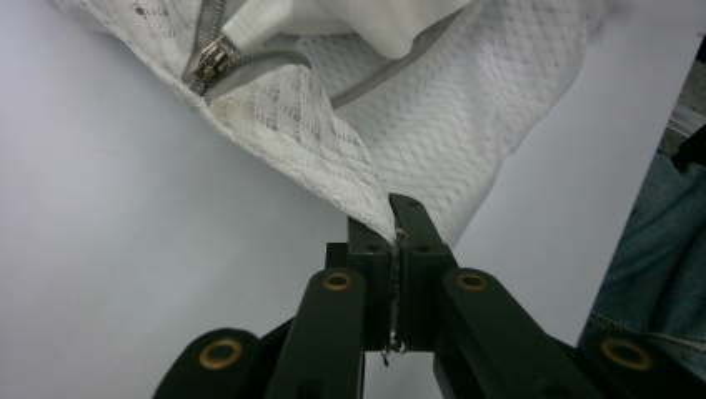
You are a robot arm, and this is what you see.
Prompt: is point 497,130 further away than 3 inches from cam
Answer yes or no.
Response: Yes.

Prompt: Calculate the distance from point 112,359 to point 87,248. Roughly is fine.
Response: About 2 inches.

Prompt: distance camera point 177,130
Roughly is fine.
Response: About 7 inches.

